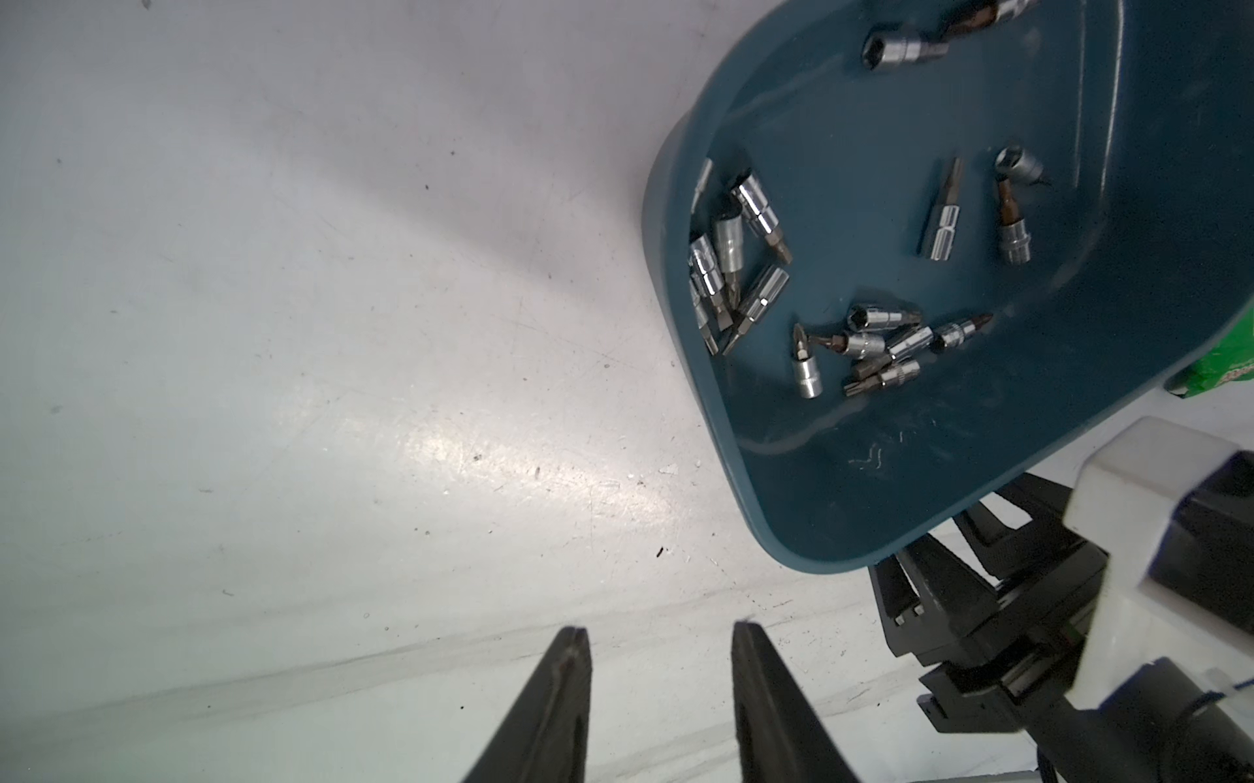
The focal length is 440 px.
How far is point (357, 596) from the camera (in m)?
0.181
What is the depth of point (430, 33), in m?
0.121
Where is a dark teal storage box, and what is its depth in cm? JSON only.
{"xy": [1117, 85], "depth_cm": 19.0}
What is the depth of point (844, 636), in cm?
31.1
